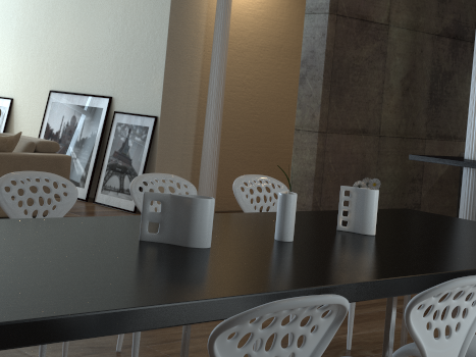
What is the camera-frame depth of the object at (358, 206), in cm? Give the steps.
Edge pixels: (367, 177), (367, 235)
Actual size across the line of sight ≈ 24.2 cm
Size in the image = 235 - 177 = 58 px
Focal length ≈ 900 px
Distance from the camera = focal length · actual size / size in the image = 900 · 24.2 / 58 = 375.5 cm
